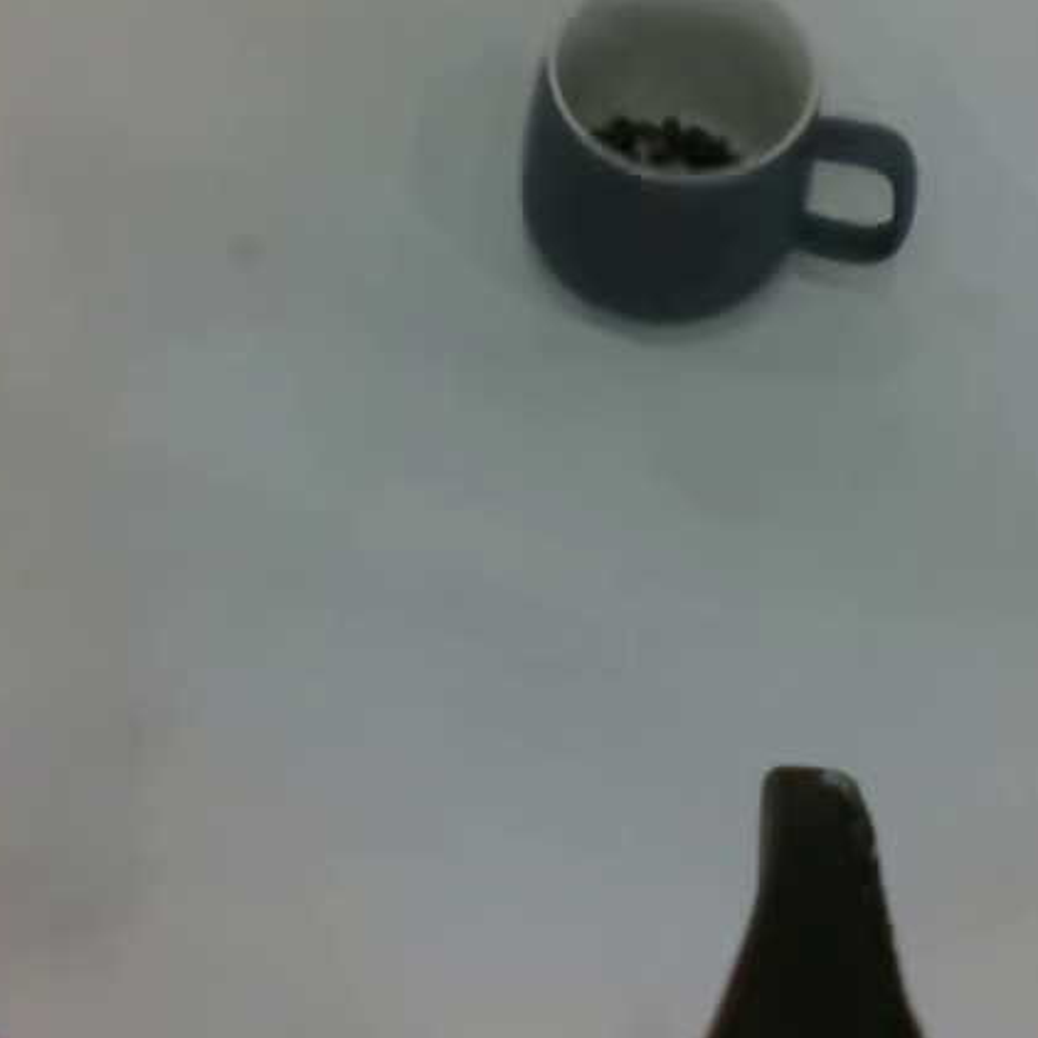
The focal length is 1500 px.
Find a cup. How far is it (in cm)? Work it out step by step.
Location: (691, 45)
Opposite edges: (524, 192), (819, 96)
Size in pixels = √((819 - 524)² + (192 - 96)²) = 310 px
True size ≈ 9.8 cm
Depth = focal length × true size / size in pixels = 1500 × 9.8 / 310 = 47.4 cm
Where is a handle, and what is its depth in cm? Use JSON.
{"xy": [866, 144], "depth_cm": 47.5}
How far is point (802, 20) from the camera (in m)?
0.547
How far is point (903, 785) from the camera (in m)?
0.439
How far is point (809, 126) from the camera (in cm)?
44.1
